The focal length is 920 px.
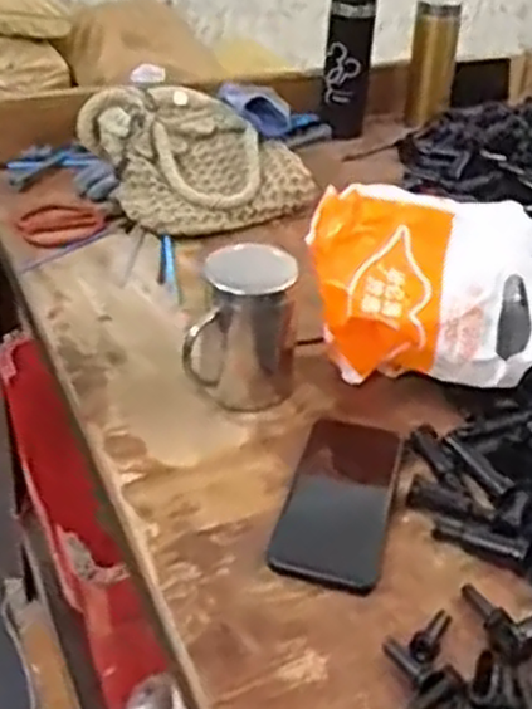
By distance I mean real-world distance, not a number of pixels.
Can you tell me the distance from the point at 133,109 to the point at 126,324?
11.71 inches

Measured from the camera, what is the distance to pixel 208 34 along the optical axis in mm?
2622

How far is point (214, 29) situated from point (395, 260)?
6.832 feet

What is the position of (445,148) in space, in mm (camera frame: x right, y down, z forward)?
(234, -268, 1164)

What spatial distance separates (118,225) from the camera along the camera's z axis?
101.7 cm

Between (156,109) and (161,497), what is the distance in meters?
0.538

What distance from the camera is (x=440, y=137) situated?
1.181 m

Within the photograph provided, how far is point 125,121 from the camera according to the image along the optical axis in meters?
1.004

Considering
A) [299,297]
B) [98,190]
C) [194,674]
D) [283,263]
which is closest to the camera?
[194,674]

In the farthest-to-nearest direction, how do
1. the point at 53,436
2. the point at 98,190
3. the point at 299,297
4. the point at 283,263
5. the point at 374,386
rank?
the point at 53,436, the point at 98,190, the point at 299,297, the point at 374,386, the point at 283,263

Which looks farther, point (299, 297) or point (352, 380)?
point (299, 297)

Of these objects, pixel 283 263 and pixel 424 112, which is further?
pixel 424 112

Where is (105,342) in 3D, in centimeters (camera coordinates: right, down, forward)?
(-14.6, -1.3, 84.0)

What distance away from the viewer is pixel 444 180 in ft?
3.650

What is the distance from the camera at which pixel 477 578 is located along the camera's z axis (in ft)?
2.115

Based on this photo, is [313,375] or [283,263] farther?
[313,375]

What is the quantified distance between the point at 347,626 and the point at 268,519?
101 millimetres

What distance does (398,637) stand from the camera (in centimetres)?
61.0

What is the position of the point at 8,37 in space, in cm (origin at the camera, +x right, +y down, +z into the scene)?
(-63.3, -77.8, 215.7)

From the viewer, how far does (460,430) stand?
0.767 metres

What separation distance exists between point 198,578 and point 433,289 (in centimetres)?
28.8

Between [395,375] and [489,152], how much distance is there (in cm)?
44.2

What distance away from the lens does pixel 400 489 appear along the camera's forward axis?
705mm
